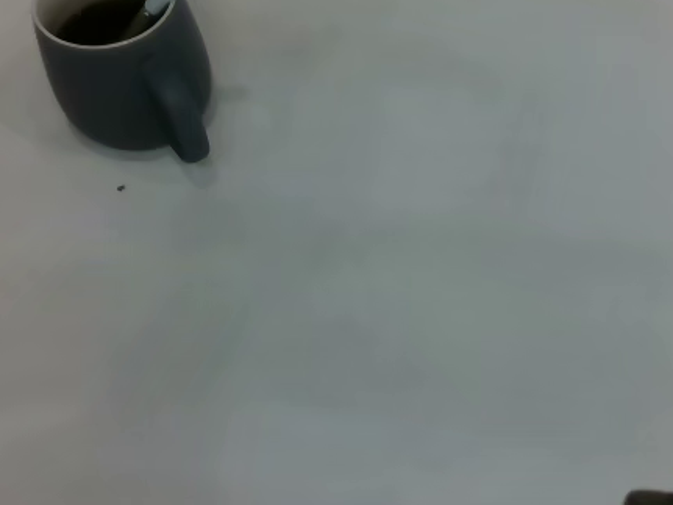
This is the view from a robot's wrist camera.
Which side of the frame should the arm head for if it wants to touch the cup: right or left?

Left

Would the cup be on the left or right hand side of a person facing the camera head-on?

Right

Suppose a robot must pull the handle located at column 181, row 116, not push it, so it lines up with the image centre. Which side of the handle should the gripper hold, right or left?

Right

